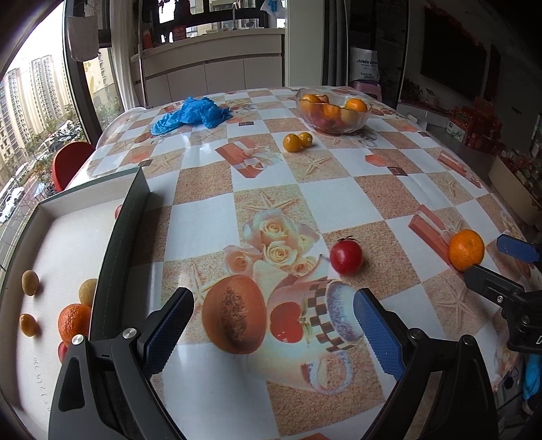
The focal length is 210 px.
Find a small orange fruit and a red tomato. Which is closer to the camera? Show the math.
Small orange fruit: at (290, 143), depth ≈ 23.4 cm
Red tomato: at (345, 256), depth ≈ 12.5 cm
Depths: 12.5 < 23.4
Closer: red tomato
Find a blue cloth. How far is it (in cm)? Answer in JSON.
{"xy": [202, 110], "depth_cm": 30.2}
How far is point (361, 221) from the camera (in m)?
0.168
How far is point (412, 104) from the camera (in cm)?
168.0
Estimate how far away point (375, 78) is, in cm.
124.4
